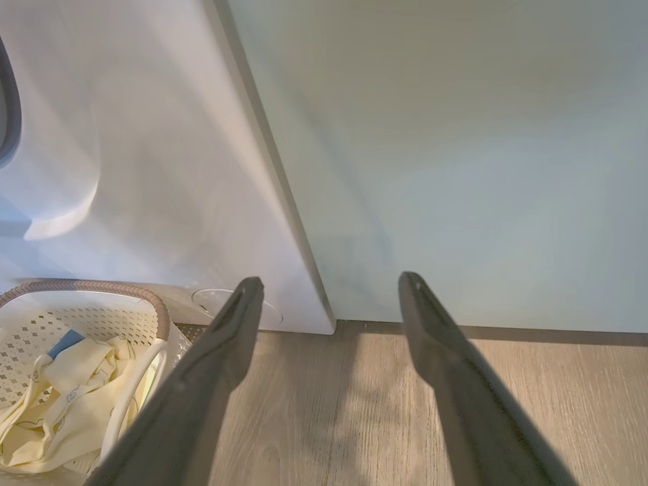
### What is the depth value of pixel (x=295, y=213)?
Roughly 25.2cm.

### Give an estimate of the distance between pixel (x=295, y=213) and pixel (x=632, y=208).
Roughly 22.0cm.

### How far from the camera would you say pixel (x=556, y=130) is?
Roughly 15.9cm.

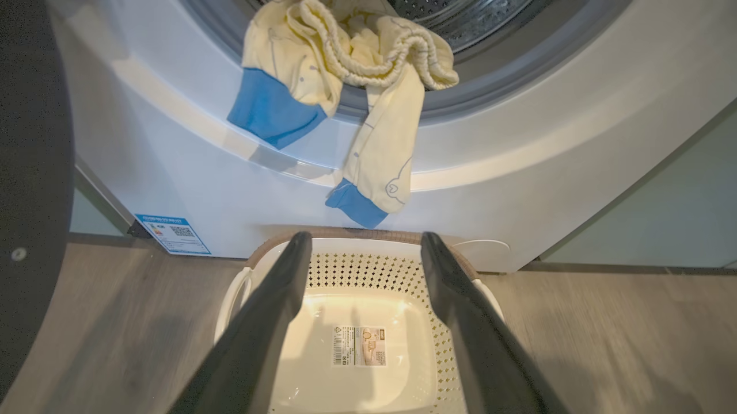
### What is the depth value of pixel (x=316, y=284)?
Roughly 45.9cm.

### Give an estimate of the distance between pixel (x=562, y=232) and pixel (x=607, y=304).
Roughly 28.7cm.

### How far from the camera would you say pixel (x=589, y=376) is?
Roughly 44.6cm.

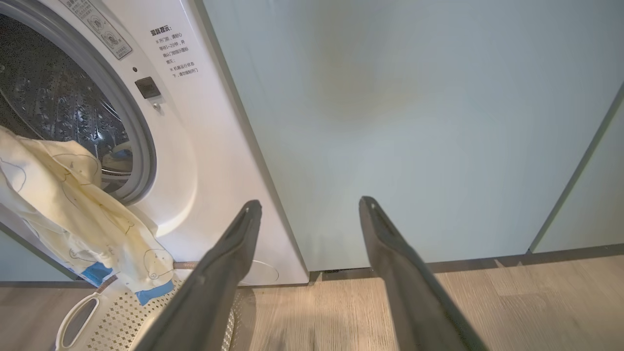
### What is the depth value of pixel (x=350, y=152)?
Roughly 30.0cm.

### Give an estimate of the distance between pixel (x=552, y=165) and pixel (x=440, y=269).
Roughly 30.9cm.

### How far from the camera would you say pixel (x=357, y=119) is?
Roughly 27.1cm.

